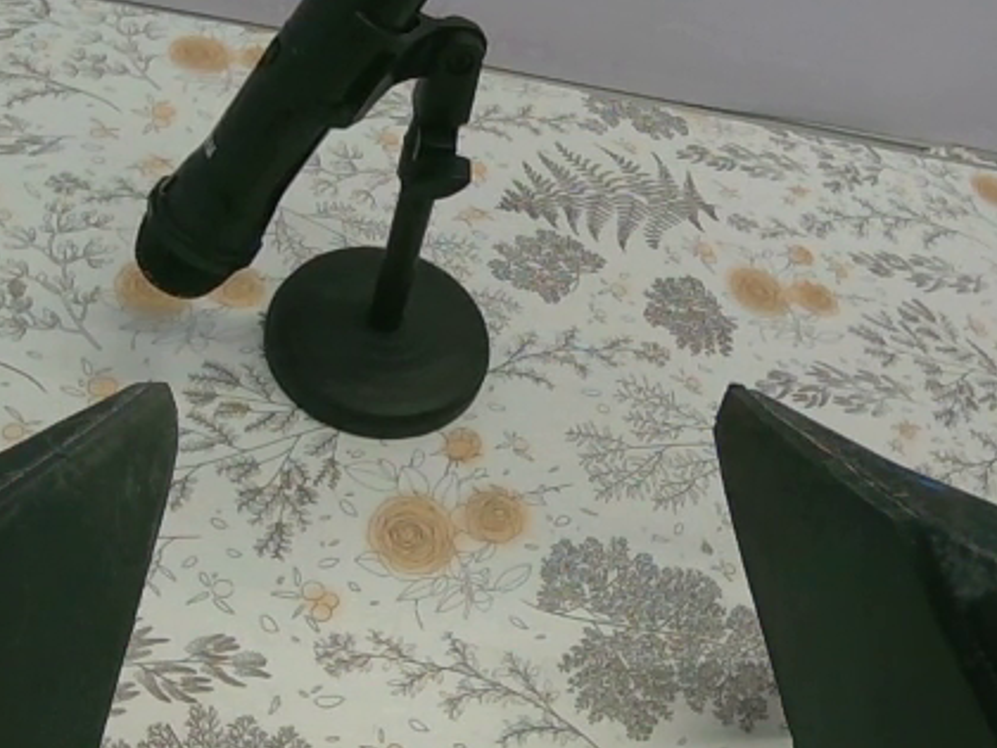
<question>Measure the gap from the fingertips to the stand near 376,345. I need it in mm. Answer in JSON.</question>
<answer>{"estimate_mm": 310}</answer>
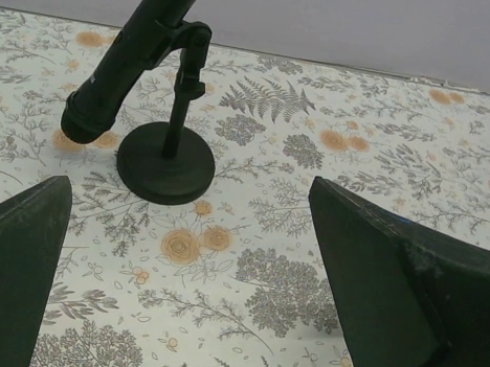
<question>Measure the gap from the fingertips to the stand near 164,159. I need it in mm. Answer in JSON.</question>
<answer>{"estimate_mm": 319}</answer>
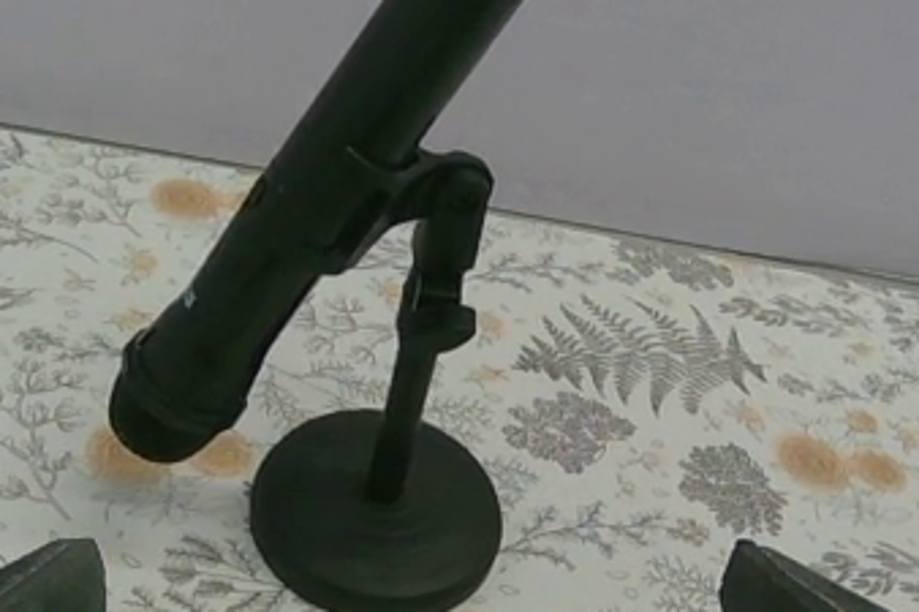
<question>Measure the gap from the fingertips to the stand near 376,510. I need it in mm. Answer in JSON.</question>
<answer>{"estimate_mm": 324}</answer>
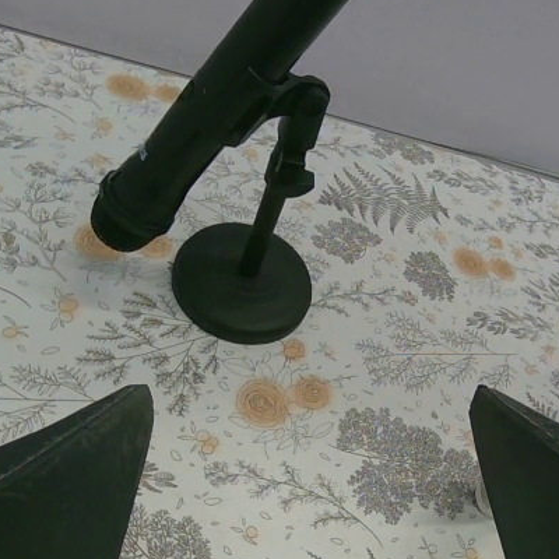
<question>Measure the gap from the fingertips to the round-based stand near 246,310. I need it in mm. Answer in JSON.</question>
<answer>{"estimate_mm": 282}</answer>
